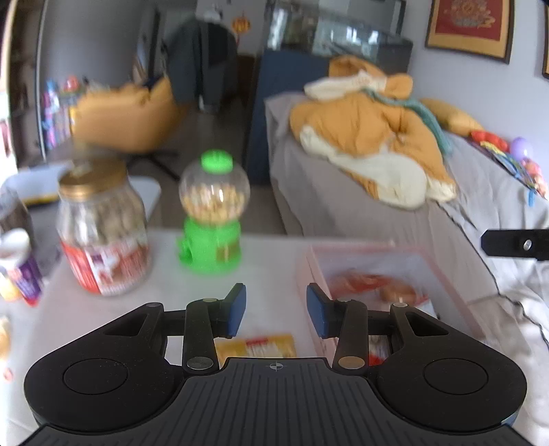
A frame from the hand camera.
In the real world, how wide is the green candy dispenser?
About 6.9 centimetres.
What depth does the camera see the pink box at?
The camera is 32.0 centimetres from the pink box.
